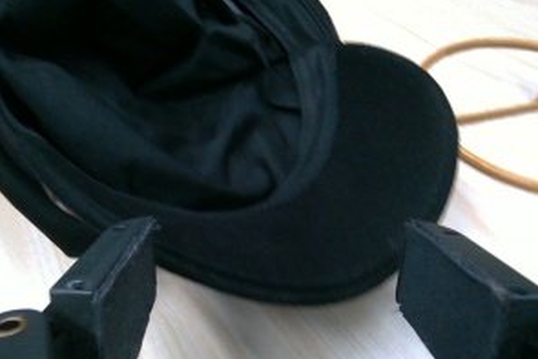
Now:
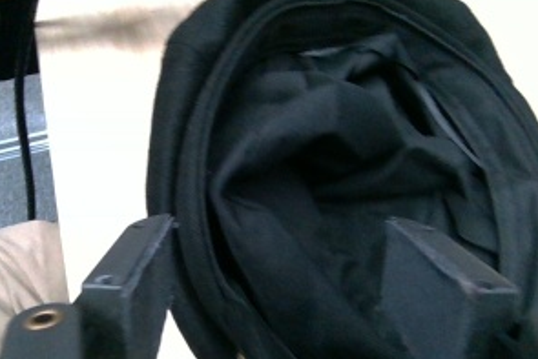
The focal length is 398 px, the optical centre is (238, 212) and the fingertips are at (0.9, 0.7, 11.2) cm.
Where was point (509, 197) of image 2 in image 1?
[303, 64]
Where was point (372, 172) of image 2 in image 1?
[186, 61]
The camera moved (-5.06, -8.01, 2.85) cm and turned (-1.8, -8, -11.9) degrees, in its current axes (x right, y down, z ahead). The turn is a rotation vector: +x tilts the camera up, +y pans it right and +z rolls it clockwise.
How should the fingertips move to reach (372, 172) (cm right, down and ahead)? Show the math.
In image 1: (186, 61)
Lens distortion: small
Without the rotation = (186, 61) rotated by (1.8, 8, 11.9) degrees = (275, 45)
Disparity in y = 45 − 172 = -127 px
Pixels from centre = 45 − 212 = -167 px
Depth = (focal length × move down − pixels from centre × move ahead) ÷ disparity = (398 × (-8.01) − (-167) × 2.85) ÷ (-127) = (-3187.98 − (-475.95)) ÷ (-127) = -2712.03 ÷ (-127) = 21.4 cm
Right of the camera = (x − centre x) × depth ÷ focal length = (372 − 238) × 21.4 ÷ 398 = 7.2 cm
Down from the camera = (y − centre y) × depth ÷ focal length = (172 − 212) × 21.4 ÷ 398 = -2.2 cm
Offset = (right, down, depth) − fingertips = (7.2, -2.2, 21.4) − (0.9, 0.7, 11.2) = (6.3, -2.9, 10.2) cm
Between the fingers? no
